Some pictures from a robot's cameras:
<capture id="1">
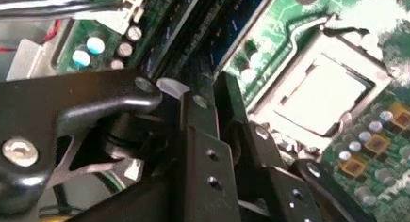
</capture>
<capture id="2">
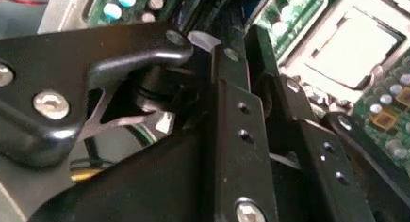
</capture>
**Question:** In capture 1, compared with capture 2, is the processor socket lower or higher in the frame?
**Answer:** lower

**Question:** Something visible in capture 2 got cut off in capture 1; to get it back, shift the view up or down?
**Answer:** down

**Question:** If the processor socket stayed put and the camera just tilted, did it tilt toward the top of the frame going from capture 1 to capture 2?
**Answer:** no

